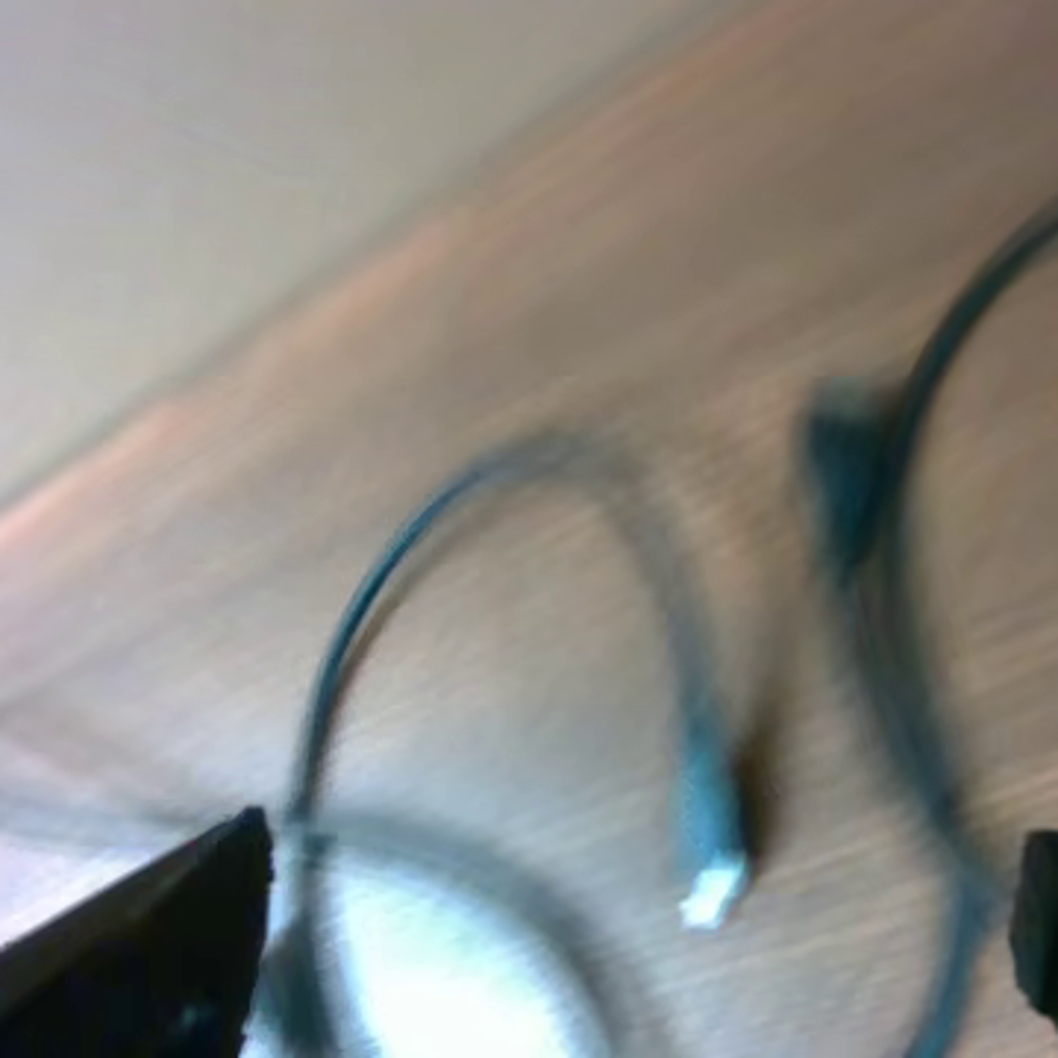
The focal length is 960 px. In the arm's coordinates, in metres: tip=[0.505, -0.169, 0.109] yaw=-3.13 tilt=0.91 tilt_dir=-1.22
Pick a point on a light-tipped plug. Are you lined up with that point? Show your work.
Light-tipped plug: at (718, 880)
Going straight down, the gripper lands at: (885, 912)
Error right in the image: about -0.034 m
Error up in the image: about 0.007 m
Image right, in the arm's axes = (cos(yaw), sin(yaw)) = (cos(-3.13), sin(-3.13)) = (-1.000, -0.012)
Image up, in the arm's axes = (-sin(yaw), cos(yaw)) = (0.012, -1.000)
Move = error right * image right + error up * image up = -0.034 * (-1.000, -0.012) + 0.007 * (0.012, -1.000) = (0.034, -0.007) m
Goal = tip + move = (0.505, -0.169) + (0.034, -0.007) = (0.539, -0.176) m
Length of the move = sqrt(0.034^2 + (-0.007)^2) = 0.035 m
Lined up (within 0.02 m)? 0.035 >= 0.02, so no
